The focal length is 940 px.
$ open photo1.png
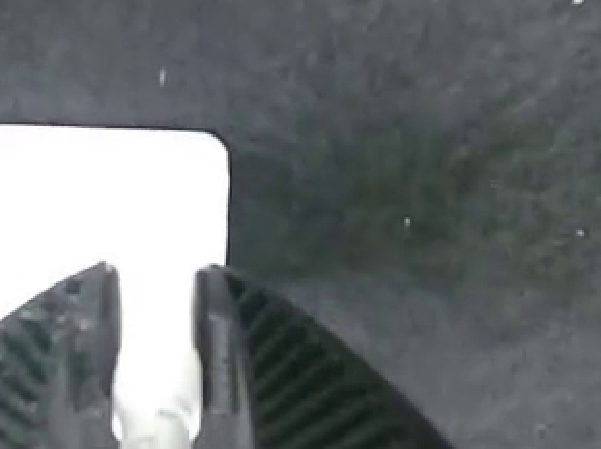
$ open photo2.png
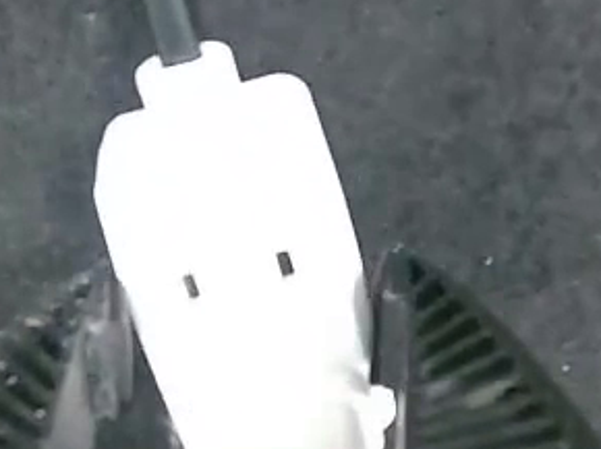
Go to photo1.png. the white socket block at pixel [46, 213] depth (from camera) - 13.3 cm
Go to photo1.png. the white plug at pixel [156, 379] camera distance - 12.2 cm
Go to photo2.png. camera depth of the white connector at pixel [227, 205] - 11.4 cm
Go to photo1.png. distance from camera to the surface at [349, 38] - 12.0 cm
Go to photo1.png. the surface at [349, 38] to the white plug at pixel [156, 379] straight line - 5.1 cm
